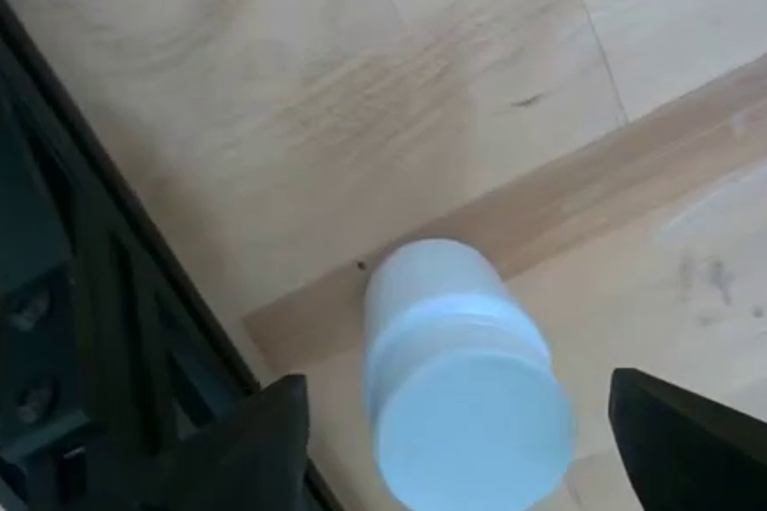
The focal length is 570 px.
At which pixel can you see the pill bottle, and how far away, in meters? (x=462, y=389), 0.10 meters
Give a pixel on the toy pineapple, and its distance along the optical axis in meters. Toy pineapple not visible
